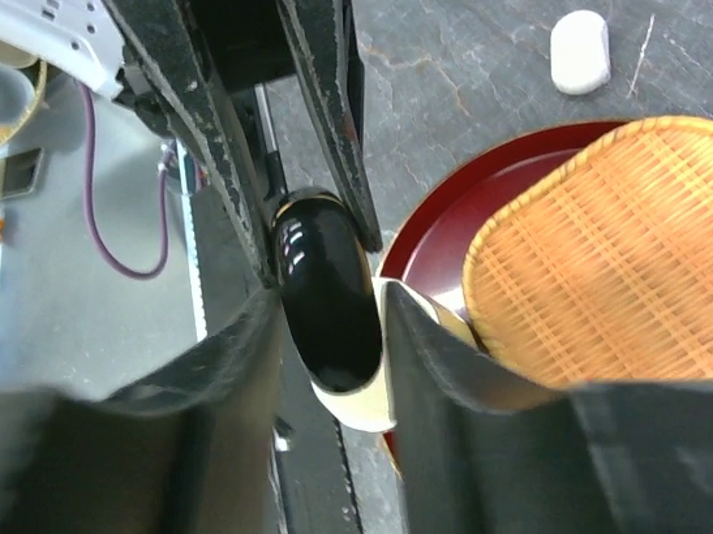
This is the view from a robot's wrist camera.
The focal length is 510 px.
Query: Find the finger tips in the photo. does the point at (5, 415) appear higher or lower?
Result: Lower
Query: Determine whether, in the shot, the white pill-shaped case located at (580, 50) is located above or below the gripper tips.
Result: Above
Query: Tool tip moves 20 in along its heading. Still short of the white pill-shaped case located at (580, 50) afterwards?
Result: No
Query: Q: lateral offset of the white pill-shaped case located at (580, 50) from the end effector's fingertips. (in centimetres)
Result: Right: 17.9 cm
